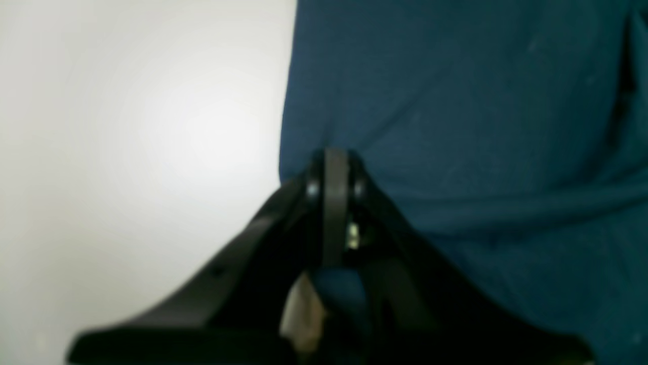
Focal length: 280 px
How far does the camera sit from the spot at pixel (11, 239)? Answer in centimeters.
Approximately 15.8 centimeters.

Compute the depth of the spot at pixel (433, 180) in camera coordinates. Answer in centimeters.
Close to 16.9 centimeters.

